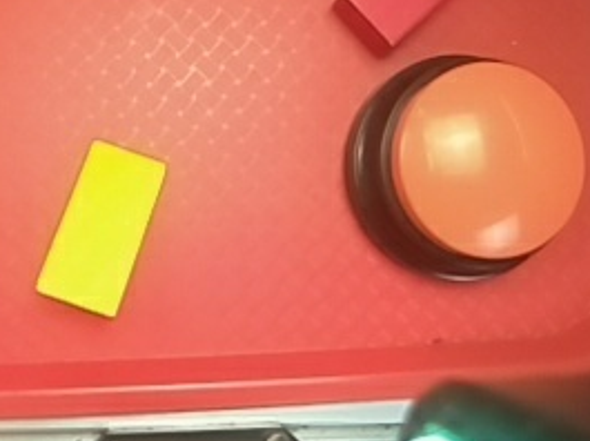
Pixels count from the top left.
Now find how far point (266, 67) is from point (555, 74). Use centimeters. 11.6 cm or so.
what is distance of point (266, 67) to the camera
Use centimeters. It's about 28.6 cm away.
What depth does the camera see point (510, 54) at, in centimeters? About 30.9 cm from the camera.
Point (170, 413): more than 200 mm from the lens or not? yes
